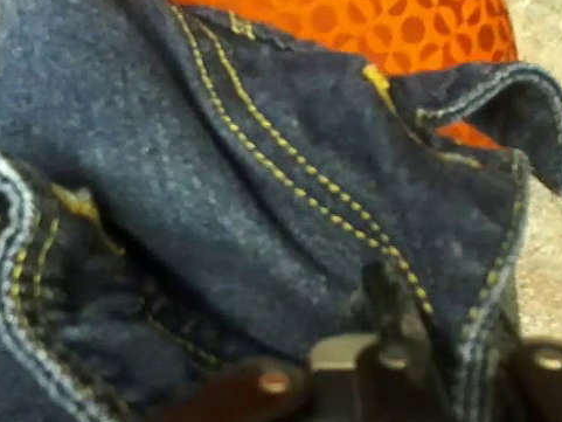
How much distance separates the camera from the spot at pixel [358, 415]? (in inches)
About 4.5 in.

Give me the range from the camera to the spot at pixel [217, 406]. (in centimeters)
About 11.4 cm.

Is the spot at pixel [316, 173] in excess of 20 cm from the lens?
No.

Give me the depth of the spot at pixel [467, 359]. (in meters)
About 0.141 m.

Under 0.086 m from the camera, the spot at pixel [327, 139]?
No.

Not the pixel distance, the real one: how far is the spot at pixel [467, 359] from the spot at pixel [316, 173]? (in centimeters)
About 4.8 cm.

